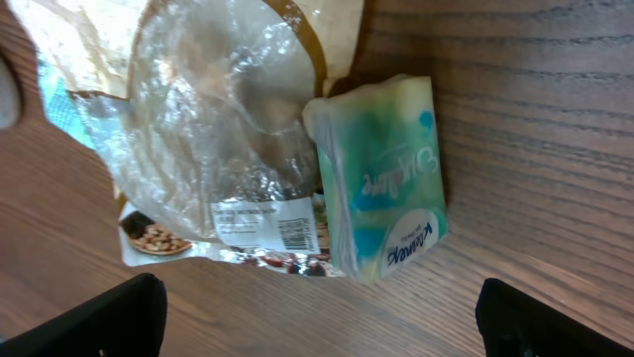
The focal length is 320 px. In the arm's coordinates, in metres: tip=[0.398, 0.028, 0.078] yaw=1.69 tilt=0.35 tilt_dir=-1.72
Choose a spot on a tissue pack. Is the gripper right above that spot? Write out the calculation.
Tissue pack: at (381, 178)
Going straight down, the gripper lands at: (344, 237)
Offset right in the image ≈ 0.011 m
Offset up in the image ≈ 0.022 m
Image right, in the arm's axes = (cos(yaw), sin(yaw)) = (cos(1.69), sin(1.69)) = (-0.119, 0.993)
Image up, in the arm's axes = (-sin(yaw), cos(yaw)) = (-0.993, -0.119)
Move = offset right × image right + offset up × image up = 0.011 × (-0.119, 0.993) + 0.022 × (-0.993, -0.119) = (-0.023, 0.008) m
Target = tip + move = (0.398, 0.028) + (-0.023, 0.008) = (0.375, 0.036) m
Length of the move = √((-0.023)² + 0.008²) = 0.024 m
Lined up (within 0.02 m)? 0.024 ≥ 0.02, so no
